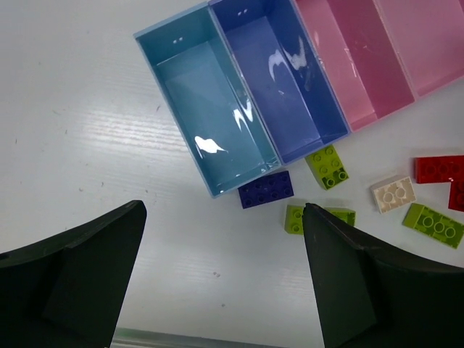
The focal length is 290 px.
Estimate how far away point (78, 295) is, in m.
0.089
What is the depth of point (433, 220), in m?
0.341
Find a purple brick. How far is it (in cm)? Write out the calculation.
Location: (267, 190)
Opposite edges: (240, 196), (291, 182)
Apparent size = √((291 − 240)² + (196 − 182)²) = 53 px
True size ≈ 6.3 cm
Distance from the camera = focal length × true size ÷ apparent size = 290 × 6.3 ÷ 53 = 34.5 cm
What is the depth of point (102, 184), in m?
0.331
